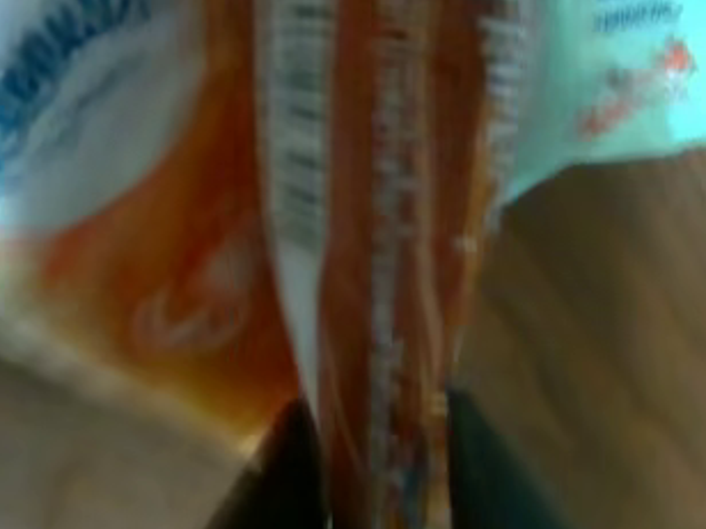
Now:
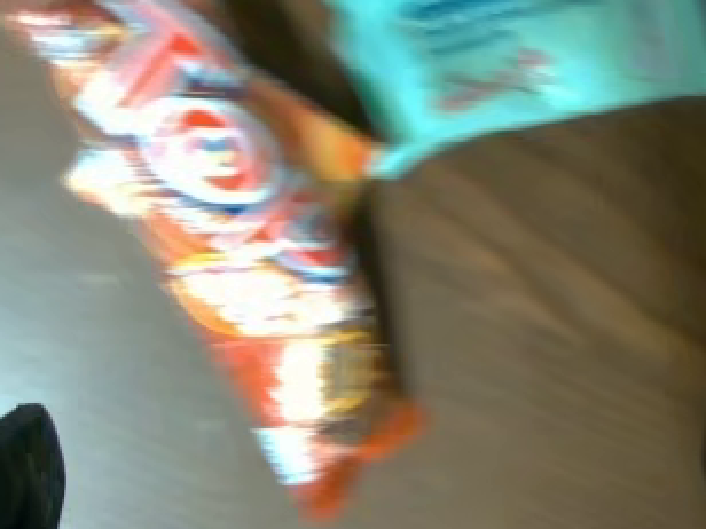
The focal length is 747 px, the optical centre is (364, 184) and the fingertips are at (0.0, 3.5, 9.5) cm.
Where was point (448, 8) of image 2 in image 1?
out of view
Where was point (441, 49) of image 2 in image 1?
[603, 17]
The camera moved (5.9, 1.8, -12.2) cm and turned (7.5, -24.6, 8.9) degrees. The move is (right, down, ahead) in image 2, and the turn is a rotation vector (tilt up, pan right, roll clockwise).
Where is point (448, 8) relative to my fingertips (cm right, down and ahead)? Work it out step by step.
Match in image 1: out of view, so can't triangulate
Depth by eye ≈ 21.8 cm
Right of the camera = (x − centre x) × depth / focal length = (448 − 364) × 21.8 / 747 = 2.5 cm
Down from the camera = (y − centre y) × depth / focal length = (8 − 184) × 21.8 / 747 = -5.1 cm
From the fingertips = (right, down, depth) − fingertips = (2.5, -5.1, 21.8) − (0.0, 3.5, 9.5) = (2.5, -8.6, 12.3) cm
Between the fingers? no
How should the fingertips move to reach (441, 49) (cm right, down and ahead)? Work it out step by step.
Match in image 1: (603, 17)
Lens distortion: small
Without the rotation = (603, 17) rotated by (-7.5, 24.6, -8.9) degrees = (996, 15)
Shift in x = 996 − 441 = 555 px
Pixels from centre = 996 − 364 = 632 px
Depth = (focal length × move right − pixels from centre × move ahead) / shift = (747 × 5.9 − 632 × (-12.2)) / 555 = (4407.3 − (-7710.4)) / 555 = 12117.7 / 555 = 21.8 cm
Right of the camera = (x − centre x) × depth / focal length = (441 − 364) × 21.8 / 747 = 2.2 cm
Down from the camera = (y − centre y) × depth / focal length = (49 − 184) × 21.8 / 747 = -3.9 cm
From the fingertips = (right, down, depth) − fingertips = (2.2, -3.9, 21.8) − (0.0, 3.5, 9.5) = (2.2, -7.4, 12.3) cm
Between the fingers? no
